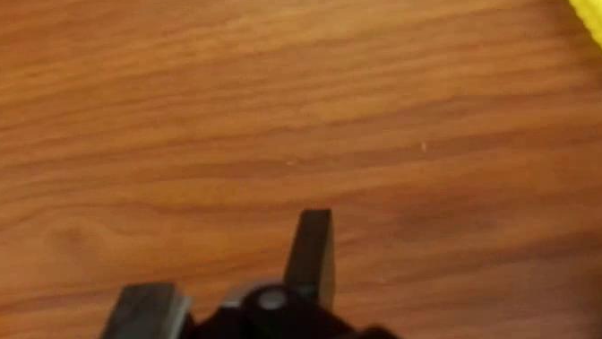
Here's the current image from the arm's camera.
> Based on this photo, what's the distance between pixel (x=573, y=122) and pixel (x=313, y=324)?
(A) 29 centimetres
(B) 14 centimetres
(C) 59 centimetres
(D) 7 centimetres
(B) 14 centimetres
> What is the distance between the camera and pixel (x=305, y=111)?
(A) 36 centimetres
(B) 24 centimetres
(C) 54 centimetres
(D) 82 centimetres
(B) 24 centimetres
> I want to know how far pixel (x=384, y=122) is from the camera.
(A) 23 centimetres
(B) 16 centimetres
(A) 23 centimetres
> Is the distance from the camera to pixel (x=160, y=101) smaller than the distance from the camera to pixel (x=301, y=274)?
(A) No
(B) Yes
(A) No
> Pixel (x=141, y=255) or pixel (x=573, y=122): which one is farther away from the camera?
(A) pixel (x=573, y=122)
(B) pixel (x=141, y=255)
(B) pixel (x=141, y=255)
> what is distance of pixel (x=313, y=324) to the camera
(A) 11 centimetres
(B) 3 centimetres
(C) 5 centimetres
(A) 11 centimetres
